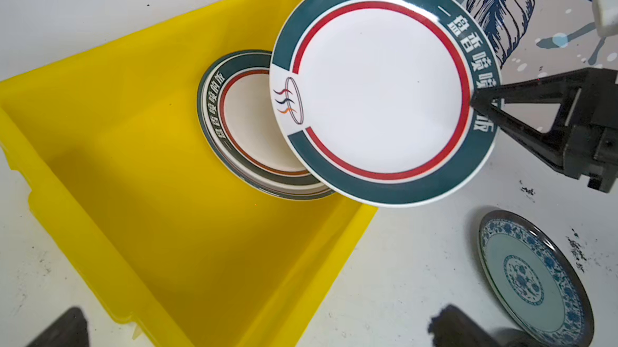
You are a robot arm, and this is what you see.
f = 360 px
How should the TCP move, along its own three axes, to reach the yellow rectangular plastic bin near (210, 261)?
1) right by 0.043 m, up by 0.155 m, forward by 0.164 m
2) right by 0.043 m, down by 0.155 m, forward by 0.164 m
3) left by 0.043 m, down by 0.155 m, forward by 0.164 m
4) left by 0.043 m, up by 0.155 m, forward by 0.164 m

3

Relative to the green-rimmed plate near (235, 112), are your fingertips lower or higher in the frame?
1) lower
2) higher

1

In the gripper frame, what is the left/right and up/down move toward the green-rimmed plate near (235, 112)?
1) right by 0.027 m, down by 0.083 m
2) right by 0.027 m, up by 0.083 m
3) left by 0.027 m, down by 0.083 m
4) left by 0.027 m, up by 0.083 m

3

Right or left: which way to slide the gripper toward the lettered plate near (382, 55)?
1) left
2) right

2

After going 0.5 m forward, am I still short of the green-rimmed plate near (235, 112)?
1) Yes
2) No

2

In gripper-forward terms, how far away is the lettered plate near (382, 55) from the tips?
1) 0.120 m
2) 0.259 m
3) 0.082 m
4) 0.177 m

2

